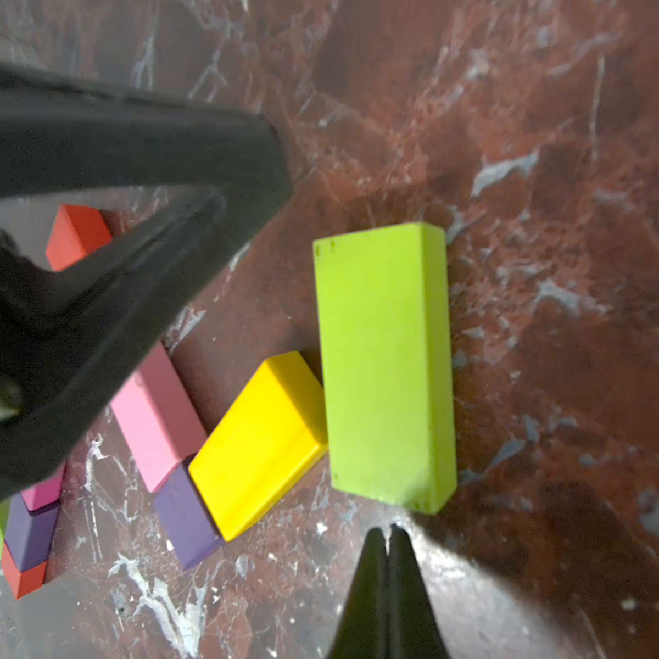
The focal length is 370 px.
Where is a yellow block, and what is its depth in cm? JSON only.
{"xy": [263, 445], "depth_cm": 11.2}
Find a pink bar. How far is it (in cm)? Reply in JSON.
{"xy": [157, 416], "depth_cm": 14.0}
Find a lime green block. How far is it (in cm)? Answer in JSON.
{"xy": [386, 365], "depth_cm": 8.6}
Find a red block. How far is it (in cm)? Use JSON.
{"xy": [77, 233], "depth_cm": 15.8}
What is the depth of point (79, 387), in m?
0.071
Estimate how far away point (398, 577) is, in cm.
7.5
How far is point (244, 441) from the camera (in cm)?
11.6
